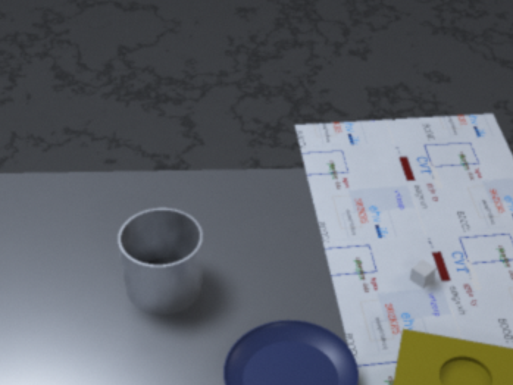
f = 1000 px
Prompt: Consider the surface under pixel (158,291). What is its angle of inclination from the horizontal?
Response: Approximately 88 deg.

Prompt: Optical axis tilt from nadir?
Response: Approximately 48 deg.

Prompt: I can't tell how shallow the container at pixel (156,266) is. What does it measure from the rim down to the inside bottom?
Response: Approximately 7.0cm.

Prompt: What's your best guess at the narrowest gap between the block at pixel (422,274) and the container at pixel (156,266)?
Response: Approximately 22.5cm.

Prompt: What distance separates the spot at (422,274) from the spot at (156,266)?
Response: Approximately 28.6cm.

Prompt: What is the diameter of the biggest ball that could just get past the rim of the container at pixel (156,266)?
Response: Approximately 7.9cm.

